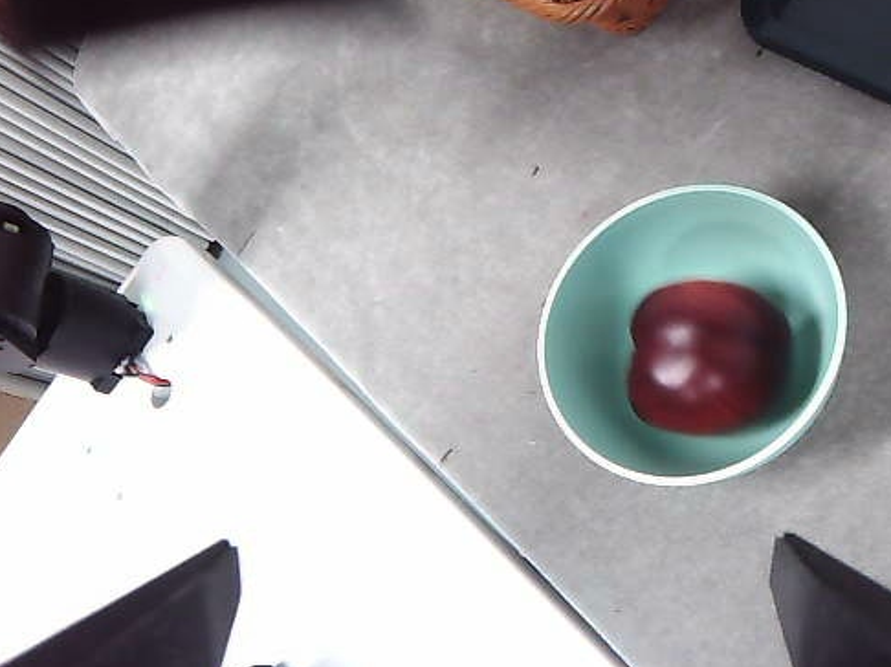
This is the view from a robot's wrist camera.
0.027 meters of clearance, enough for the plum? no
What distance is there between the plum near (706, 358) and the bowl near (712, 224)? roughly 0.067 meters
